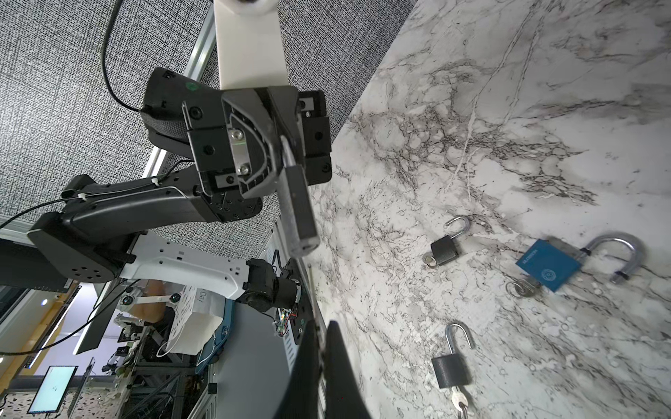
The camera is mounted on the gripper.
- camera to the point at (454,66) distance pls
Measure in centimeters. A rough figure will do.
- 43cm
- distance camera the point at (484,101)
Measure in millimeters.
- 359mm
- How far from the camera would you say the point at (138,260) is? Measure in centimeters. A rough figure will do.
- 36cm
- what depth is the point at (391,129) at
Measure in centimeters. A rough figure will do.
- 51cm
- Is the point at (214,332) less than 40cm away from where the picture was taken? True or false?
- false
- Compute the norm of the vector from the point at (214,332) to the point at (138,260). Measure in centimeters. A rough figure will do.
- 62cm
